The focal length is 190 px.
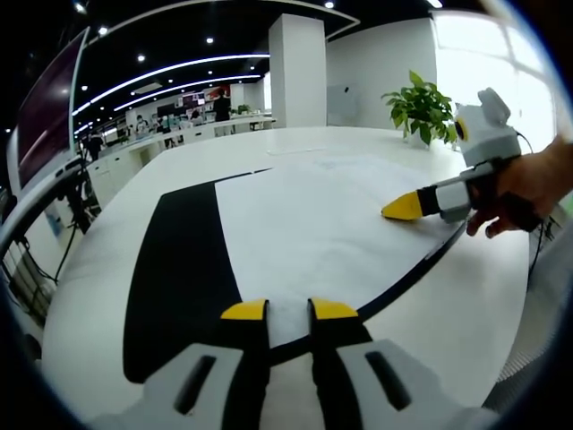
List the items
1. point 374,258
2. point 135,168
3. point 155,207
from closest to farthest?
point 374,258, point 155,207, point 135,168

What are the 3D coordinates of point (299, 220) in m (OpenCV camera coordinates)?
(0.012, 0.007, 0.203)

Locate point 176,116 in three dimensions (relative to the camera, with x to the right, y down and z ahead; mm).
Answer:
(-3066, -2682, 3995)

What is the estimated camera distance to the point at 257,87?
5680 mm

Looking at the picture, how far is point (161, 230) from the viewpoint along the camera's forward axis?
20.3cm

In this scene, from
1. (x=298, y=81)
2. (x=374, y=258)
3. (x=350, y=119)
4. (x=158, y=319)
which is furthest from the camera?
(x=350, y=119)

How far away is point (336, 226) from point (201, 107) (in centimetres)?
519.3

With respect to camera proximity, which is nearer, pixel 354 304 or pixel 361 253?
pixel 354 304

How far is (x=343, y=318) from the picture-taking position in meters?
0.086

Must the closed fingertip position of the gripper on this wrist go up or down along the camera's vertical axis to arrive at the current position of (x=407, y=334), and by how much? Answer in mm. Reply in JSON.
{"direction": "down", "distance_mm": 23}

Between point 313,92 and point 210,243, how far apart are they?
3.035 m

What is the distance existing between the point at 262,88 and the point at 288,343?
24.260 ft

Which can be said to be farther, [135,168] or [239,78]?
[239,78]

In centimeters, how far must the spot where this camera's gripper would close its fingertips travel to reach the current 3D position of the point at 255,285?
3.5

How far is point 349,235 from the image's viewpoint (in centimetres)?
17.5

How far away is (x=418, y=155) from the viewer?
521mm

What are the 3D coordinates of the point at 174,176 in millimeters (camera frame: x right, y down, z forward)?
(-279, -94, 392)

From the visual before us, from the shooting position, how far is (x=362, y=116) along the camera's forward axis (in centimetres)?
274.7

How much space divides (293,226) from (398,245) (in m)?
0.109

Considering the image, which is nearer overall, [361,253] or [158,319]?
[158,319]

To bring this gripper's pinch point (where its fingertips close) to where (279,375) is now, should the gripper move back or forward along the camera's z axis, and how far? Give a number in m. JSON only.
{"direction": "back", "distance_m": 0.037}

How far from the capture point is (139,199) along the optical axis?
0.296m

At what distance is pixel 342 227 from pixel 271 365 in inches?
5.57

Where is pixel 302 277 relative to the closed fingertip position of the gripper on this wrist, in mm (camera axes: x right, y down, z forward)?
(7, -10, 24)

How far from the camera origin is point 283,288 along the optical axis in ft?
0.434

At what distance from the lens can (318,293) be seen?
0.414 ft

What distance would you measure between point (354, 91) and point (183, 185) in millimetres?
3438
